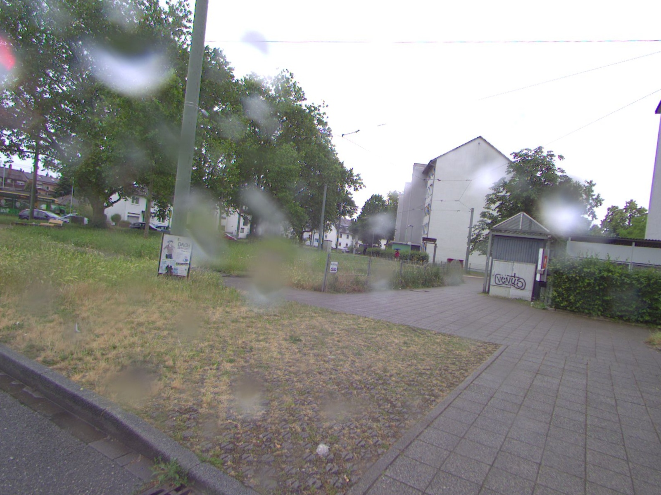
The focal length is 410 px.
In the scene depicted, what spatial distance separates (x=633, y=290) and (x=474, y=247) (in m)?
33.4

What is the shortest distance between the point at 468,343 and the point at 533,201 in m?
37.9

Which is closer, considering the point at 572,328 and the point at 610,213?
the point at 572,328

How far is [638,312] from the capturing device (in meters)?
10.9

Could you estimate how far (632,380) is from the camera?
17.9 feet

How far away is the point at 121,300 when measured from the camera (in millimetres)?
7242

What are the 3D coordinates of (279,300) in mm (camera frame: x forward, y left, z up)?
(9350, 1146, -1172)

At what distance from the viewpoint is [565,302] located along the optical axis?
468 inches

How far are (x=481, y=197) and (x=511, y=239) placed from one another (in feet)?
133

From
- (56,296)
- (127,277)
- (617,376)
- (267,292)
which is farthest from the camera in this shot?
(267,292)

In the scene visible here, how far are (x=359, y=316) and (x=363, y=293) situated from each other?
14.2ft

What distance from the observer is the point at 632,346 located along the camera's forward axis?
7752 millimetres

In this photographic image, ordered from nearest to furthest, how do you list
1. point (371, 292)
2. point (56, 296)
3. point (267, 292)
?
point (56, 296)
point (267, 292)
point (371, 292)

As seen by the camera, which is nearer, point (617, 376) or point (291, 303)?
point (617, 376)

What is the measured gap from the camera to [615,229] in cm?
6807

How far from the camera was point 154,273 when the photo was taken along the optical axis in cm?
958

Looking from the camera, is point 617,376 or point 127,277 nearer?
point 617,376

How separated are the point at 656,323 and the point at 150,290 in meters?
12.9

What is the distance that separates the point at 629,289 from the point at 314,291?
8.95 metres

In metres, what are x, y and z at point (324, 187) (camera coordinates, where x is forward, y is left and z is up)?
(42.77, 0.62, 6.03)

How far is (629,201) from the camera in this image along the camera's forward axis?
224ft

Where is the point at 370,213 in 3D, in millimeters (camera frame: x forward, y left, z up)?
(75389, -7420, 6141)

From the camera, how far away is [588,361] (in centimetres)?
626
